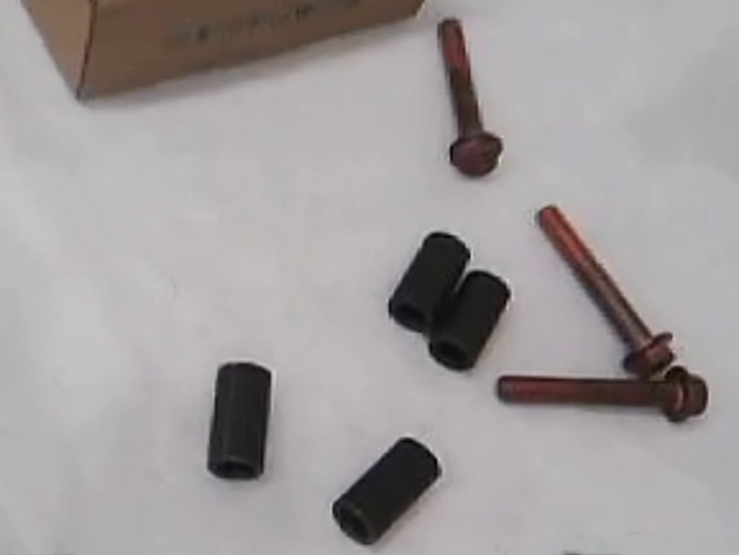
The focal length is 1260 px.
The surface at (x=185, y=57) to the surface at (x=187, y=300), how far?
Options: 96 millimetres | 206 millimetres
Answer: 96 millimetres
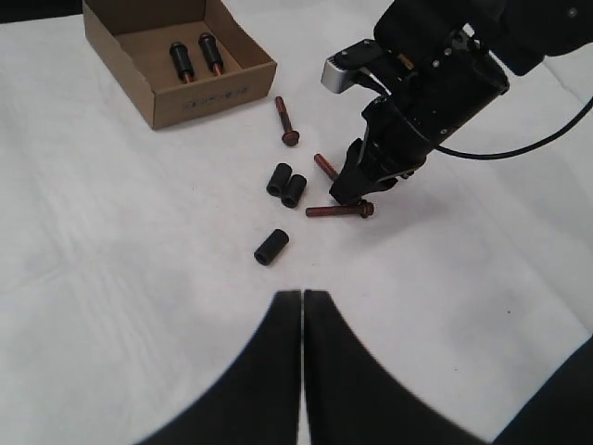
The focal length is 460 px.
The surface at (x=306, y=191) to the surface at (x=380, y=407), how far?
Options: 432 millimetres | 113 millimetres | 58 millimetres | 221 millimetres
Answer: 432 millimetres
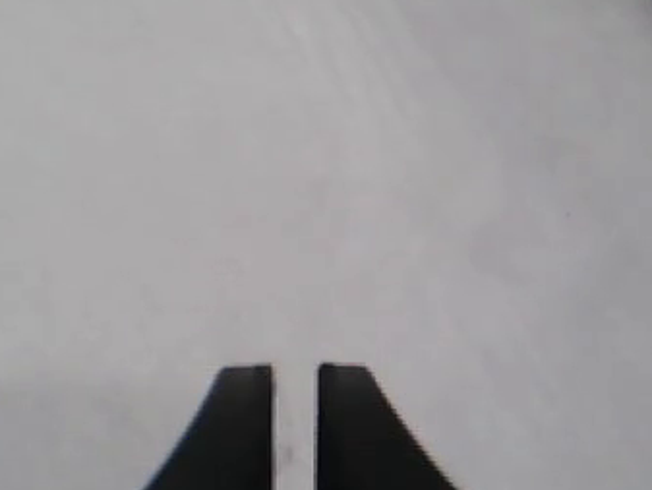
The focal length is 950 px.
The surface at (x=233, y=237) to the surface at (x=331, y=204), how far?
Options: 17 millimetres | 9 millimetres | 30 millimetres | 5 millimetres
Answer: 30 millimetres
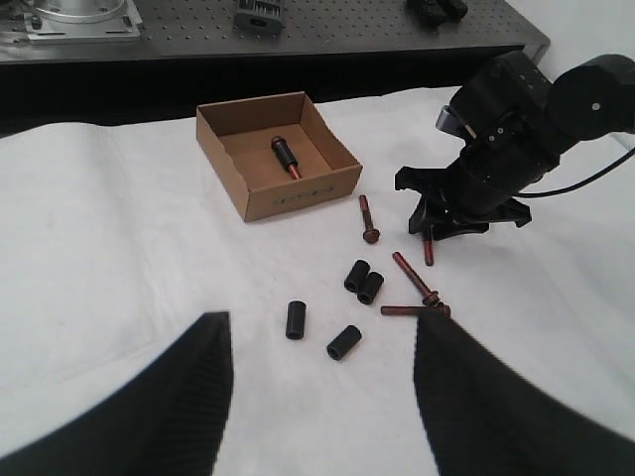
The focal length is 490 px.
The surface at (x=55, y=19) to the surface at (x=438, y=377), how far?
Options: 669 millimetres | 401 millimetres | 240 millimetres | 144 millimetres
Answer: 669 millimetres
